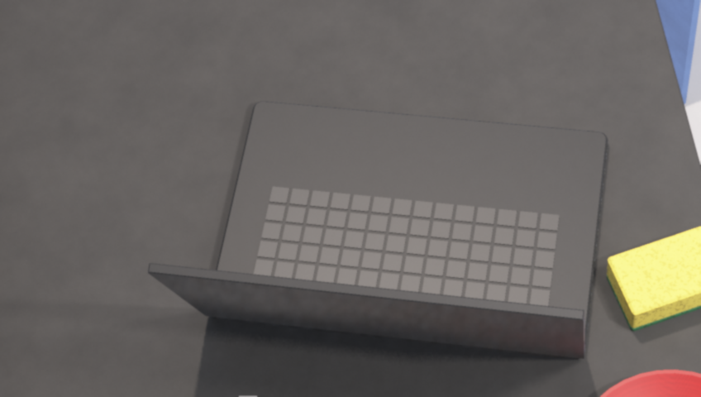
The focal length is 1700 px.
How far does the camera sit from point (x=286, y=322)?
a. 1.5m
b. 0.9m
Answer:
a
How distant is point (x=286, y=322) from point (x=252, y=115)?
a. 0.2m
b. 0.3m
Answer:
a
How much distance separates the camera from point (x=252, y=115)?
a. 5.3m
b. 0.9m
c. 2.9m
d. 1.6m
Answer:
d
How far away from the viewer does point (x=382, y=316) sit?
a. 0.8m
b. 3.6m
c. 1.4m
d. 2.2m
Answer:
c
In the actual world, point (x=365, y=371) is how far from point (x=201, y=78)?
a. 0.5m
b. 0.4m
Answer:
b
how far away is point (x=558, y=108) from point (x=341, y=332)
Answer:
0.3m
Distance of point (x=365, y=371) from the lens?
a. 0.7m
b. 1.5m
Answer:
b
How far into the scene is point (x=558, y=108), counting from the camera?
a. 1.6m
b. 1.0m
Answer:
a
